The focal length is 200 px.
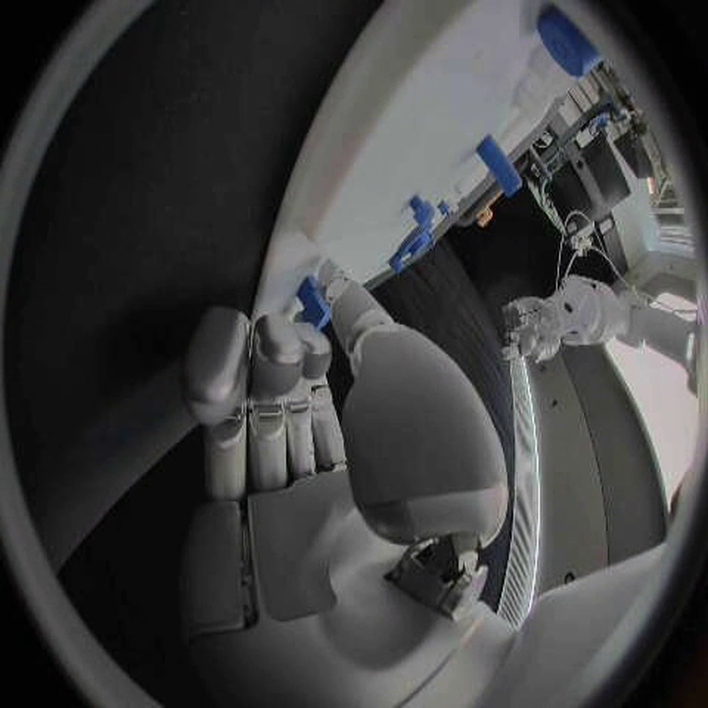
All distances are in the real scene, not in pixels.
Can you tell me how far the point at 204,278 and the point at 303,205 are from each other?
1.74 inches

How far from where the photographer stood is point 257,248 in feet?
0.249

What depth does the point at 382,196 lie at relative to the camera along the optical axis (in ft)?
0.262

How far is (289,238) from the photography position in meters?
0.077

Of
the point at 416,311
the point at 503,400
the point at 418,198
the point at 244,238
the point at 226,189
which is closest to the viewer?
the point at 226,189

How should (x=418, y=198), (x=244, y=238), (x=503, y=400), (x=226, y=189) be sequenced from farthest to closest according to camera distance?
(x=503, y=400), (x=418, y=198), (x=244, y=238), (x=226, y=189)

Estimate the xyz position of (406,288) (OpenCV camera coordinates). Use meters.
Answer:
(0.343, -0.312, 1.124)

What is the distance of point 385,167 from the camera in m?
0.061

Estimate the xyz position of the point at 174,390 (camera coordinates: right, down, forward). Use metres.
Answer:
(-0.112, 0.019, 0.098)

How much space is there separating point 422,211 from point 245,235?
0.095 metres

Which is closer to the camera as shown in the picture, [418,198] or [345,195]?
[345,195]

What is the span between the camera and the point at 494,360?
5.434 ft

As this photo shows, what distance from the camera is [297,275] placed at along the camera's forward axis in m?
0.110

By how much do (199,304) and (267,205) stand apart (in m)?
0.045

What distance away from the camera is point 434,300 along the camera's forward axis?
128.2cm

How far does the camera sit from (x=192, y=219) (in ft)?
0.137

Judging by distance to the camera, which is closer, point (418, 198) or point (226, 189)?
point (226, 189)

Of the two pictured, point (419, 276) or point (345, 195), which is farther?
point (419, 276)

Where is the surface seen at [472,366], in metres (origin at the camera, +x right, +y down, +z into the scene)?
(0.919, 0.075, 1.298)

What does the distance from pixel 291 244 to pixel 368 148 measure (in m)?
0.047

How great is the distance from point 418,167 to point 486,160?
0.069m

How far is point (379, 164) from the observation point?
2.27 inches

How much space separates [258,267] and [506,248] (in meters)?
2.946
